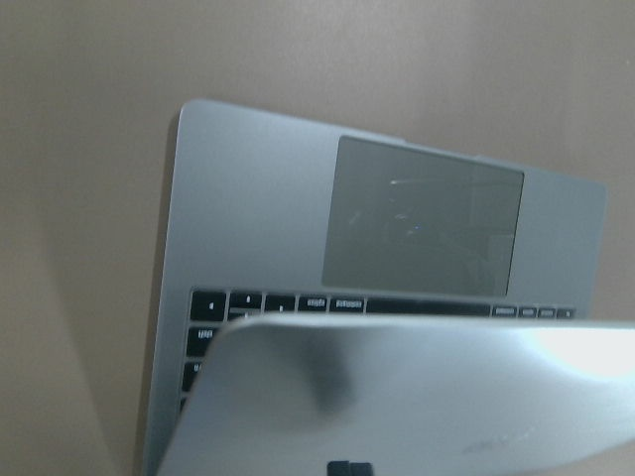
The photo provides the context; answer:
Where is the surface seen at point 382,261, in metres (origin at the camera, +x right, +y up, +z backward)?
(0.038, -0.012, -0.273)

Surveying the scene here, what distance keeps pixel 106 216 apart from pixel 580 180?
31.1cm

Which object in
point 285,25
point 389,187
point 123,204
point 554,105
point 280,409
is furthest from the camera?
point 554,105

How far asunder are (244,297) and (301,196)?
62 mm

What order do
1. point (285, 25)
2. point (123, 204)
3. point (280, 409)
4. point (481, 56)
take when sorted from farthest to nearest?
point (481, 56) > point (285, 25) > point (123, 204) > point (280, 409)

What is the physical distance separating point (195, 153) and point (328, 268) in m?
0.095

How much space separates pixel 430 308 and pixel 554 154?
147mm

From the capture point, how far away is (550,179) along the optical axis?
31.8 centimetres

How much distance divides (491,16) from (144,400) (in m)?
0.308

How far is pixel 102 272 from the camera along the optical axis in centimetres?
22.5

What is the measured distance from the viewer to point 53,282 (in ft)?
0.714

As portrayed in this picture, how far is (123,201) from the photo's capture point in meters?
0.225

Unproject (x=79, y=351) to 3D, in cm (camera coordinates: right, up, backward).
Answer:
(-11.6, -5.4, -22.5)

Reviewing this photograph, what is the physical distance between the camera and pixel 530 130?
31.6cm

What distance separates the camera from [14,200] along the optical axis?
20.8 centimetres

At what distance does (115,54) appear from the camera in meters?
0.217

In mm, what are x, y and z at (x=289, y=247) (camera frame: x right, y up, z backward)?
(-16, -4, -251)

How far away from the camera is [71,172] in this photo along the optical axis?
21.6 centimetres

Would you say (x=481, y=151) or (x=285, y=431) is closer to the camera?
(x=285, y=431)

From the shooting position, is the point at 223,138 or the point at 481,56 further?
the point at 481,56

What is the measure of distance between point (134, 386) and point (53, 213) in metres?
0.095

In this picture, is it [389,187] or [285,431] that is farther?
[389,187]

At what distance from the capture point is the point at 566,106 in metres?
0.327
